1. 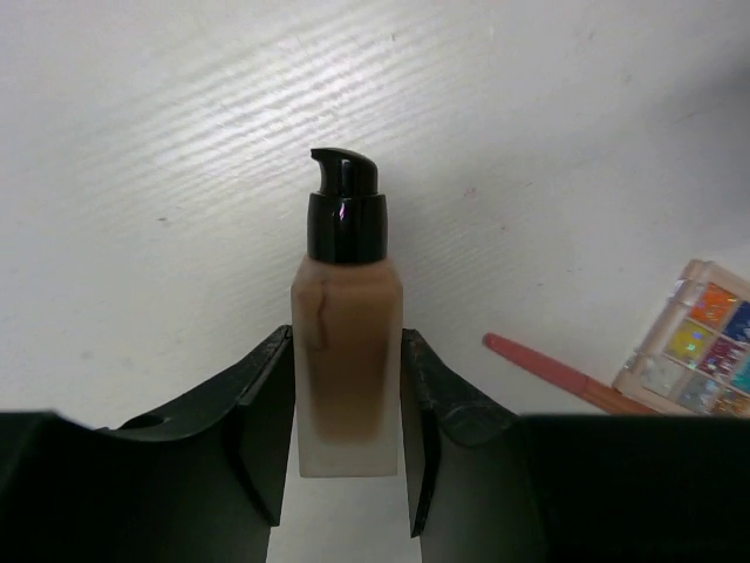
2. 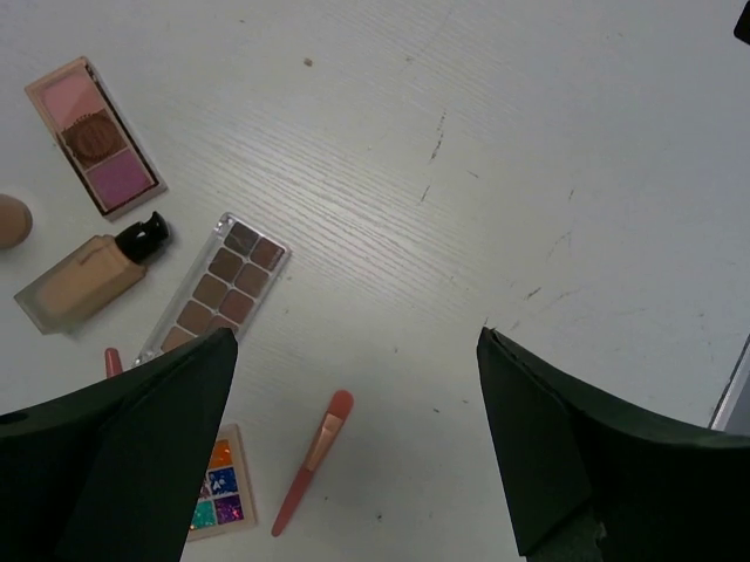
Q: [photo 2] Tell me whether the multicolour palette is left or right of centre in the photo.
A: left
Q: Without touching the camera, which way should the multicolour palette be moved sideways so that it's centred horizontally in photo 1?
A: left
